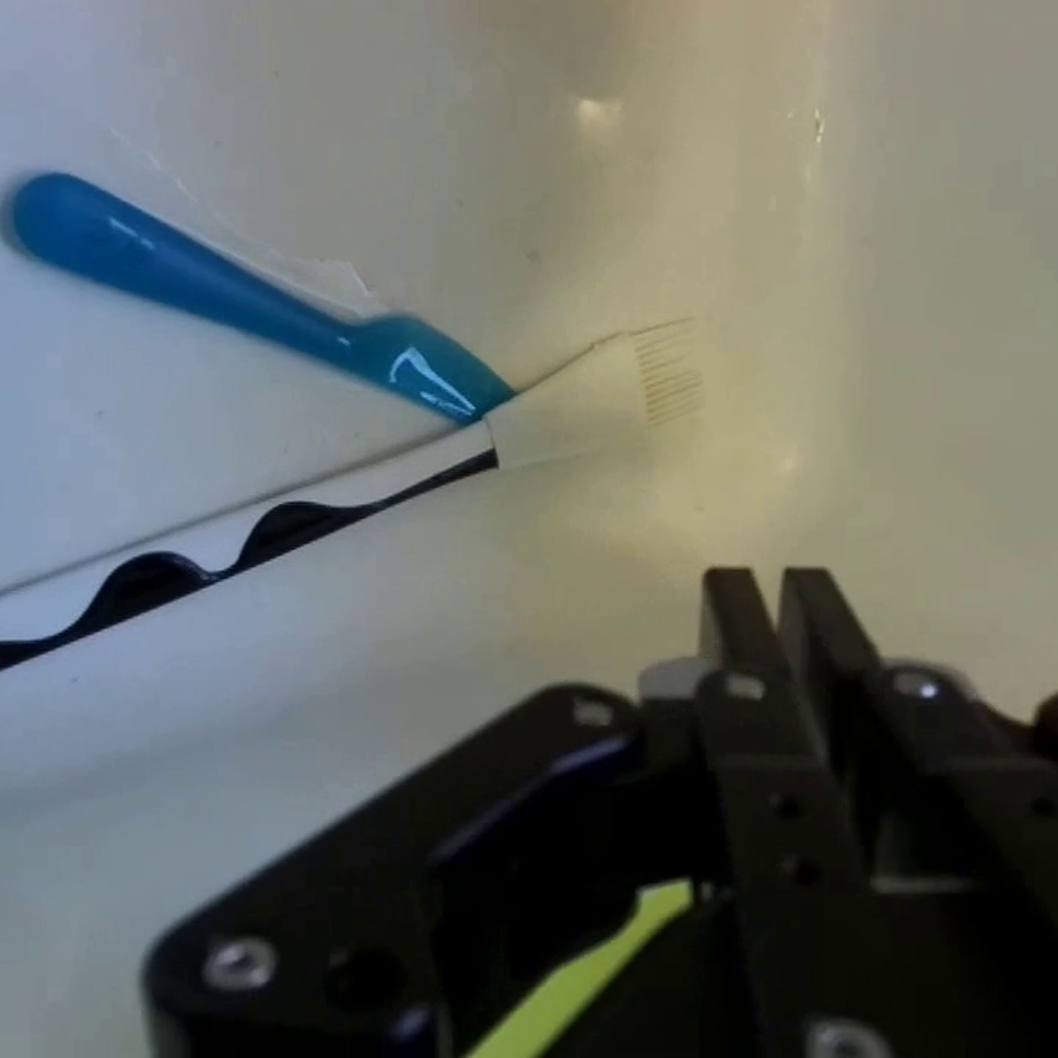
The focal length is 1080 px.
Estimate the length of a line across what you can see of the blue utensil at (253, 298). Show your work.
True span ≈ 15.0 cm
Opposite edges: (12, 199), (502, 401)
Span in pixels = √((502 − 12)² + (401 − 199)²) = 530 px
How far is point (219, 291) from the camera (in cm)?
29.7
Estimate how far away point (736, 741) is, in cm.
11.6
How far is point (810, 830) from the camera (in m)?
0.094
